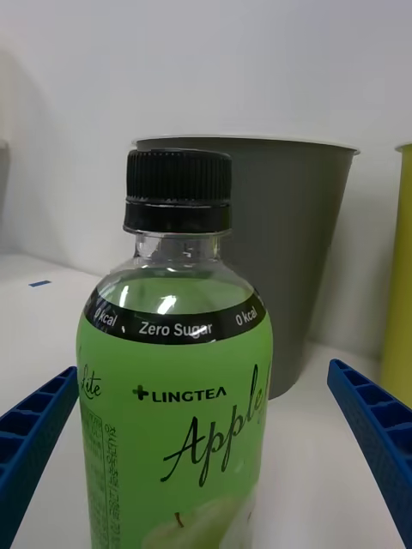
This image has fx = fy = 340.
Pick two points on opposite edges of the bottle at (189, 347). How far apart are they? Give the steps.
Actual span ≈ 5.7 cm
Edges: (76, 347), (272, 347)
Span in pixels = 272 - 76 = 196 px
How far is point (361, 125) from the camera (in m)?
0.340
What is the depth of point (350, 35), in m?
0.323
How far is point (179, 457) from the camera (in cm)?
8.8
